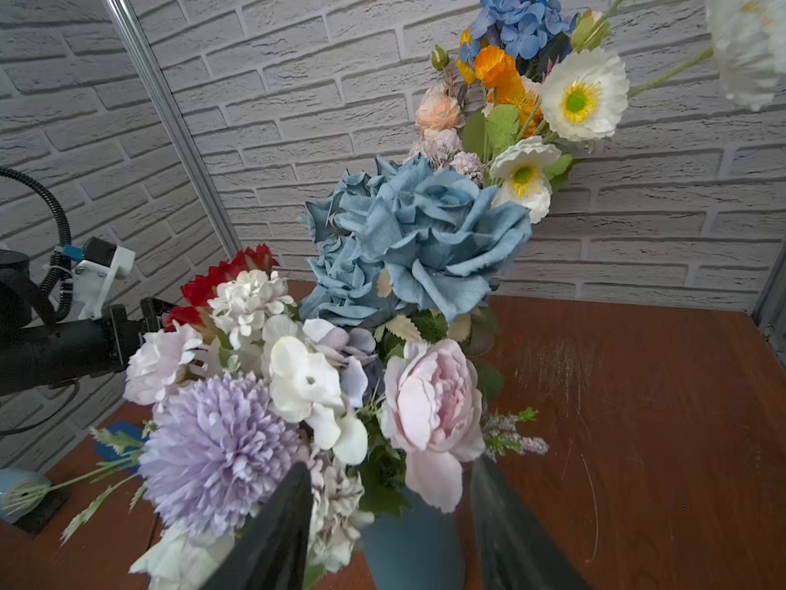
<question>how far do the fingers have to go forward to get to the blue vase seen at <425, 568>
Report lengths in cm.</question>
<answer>9.5 cm</answer>
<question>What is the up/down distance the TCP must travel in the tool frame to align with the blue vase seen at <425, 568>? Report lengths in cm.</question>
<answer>25.0 cm down</answer>
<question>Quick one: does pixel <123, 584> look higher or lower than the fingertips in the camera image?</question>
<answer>lower</answer>
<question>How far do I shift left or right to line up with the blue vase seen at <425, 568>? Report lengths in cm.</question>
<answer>3.2 cm to the right</answer>
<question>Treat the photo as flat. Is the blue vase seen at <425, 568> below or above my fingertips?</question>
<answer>below</answer>
